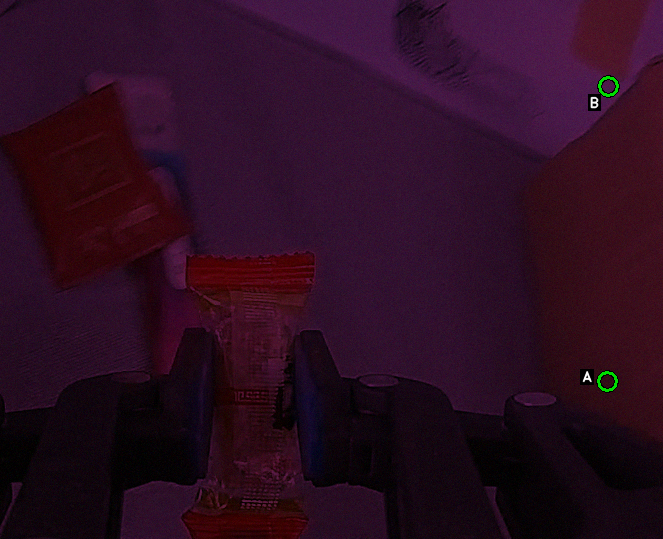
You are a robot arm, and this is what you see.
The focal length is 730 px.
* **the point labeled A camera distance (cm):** 31.5
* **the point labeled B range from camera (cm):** 54.9
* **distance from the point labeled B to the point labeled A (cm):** 32.3
